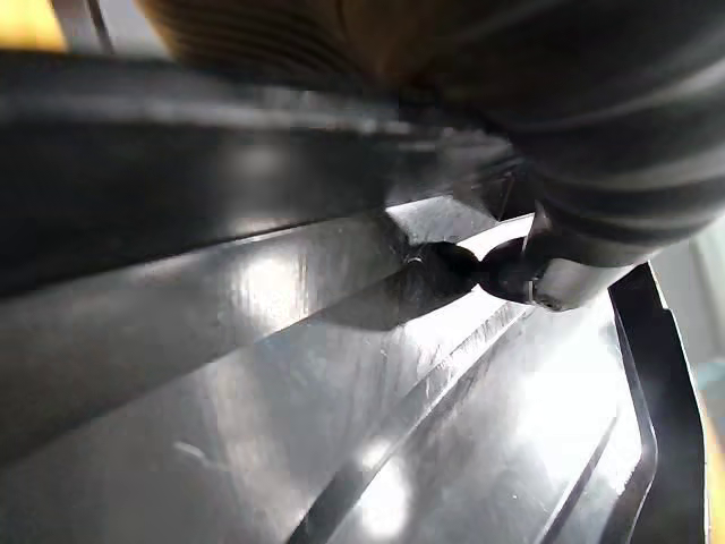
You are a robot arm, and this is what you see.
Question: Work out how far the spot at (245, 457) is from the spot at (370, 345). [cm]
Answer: ~3.6 centimetres

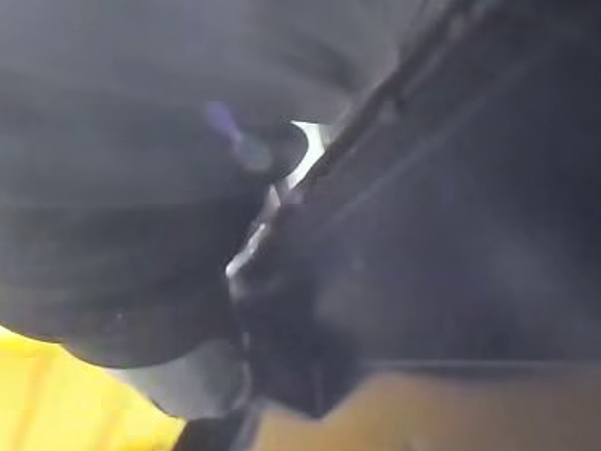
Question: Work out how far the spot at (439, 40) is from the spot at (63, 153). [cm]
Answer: ~4.3 centimetres

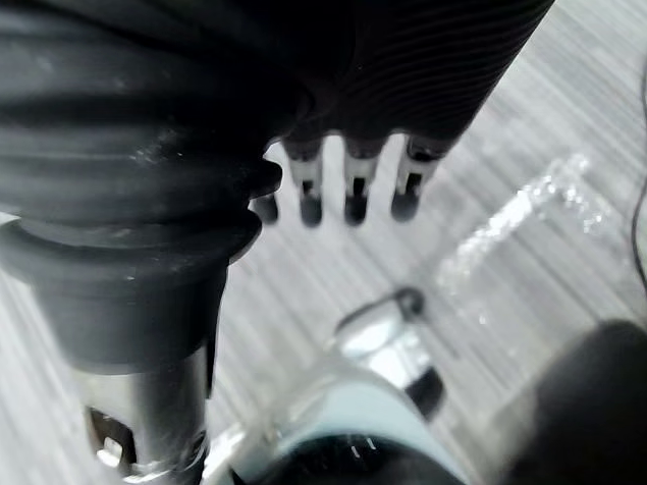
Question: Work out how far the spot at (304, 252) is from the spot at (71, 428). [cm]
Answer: ~77.0 centimetres

